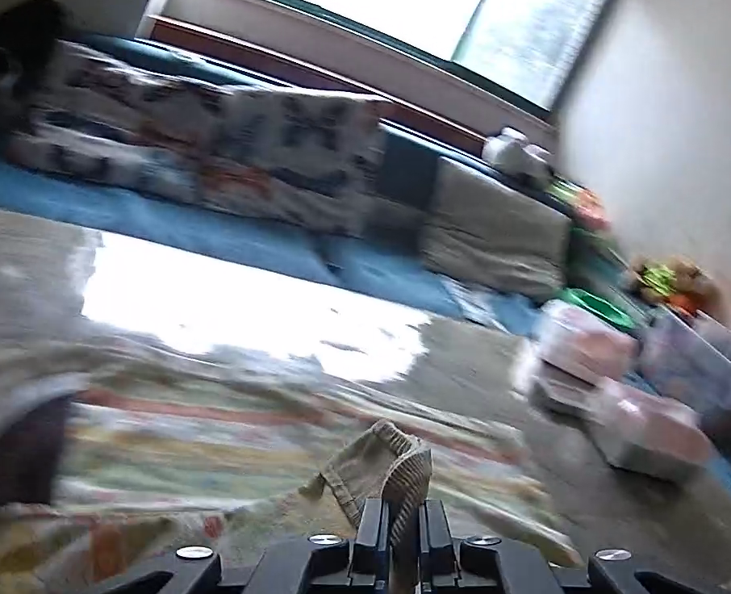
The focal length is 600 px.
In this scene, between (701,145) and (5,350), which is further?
(701,145)

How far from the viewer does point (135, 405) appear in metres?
0.344

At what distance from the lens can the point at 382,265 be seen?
182.9 centimetres

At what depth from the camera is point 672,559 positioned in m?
0.412

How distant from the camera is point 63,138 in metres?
1.500

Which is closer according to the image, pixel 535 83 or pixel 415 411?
pixel 415 411

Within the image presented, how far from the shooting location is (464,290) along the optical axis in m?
1.948

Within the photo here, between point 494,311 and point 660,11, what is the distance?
6.304 feet

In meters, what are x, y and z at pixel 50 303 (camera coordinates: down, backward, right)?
(-0.001, -0.399, -0.232)

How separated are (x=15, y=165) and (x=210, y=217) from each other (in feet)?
1.916

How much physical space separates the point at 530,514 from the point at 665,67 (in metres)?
2.681

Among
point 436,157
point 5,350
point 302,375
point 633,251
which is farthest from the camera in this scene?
point 633,251

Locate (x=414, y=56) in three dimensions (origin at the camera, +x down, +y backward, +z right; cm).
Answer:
(-115.6, -270.9, 21.8)

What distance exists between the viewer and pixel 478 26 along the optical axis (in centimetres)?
280.1

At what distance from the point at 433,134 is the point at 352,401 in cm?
217.4

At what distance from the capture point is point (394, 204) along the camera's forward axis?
2141mm

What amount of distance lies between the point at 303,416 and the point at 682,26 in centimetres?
281.5

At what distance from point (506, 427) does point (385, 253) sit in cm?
151.3

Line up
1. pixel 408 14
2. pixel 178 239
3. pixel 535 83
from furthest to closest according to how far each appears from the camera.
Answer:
pixel 535 83 → pixel 408 14 → pixel 178 239

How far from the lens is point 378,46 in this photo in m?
2.625

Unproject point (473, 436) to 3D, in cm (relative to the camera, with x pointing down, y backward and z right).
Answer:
(11.0, -46.2, 8.5)

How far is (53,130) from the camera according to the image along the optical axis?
59.39 inches

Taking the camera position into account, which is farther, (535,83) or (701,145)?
(535,83)
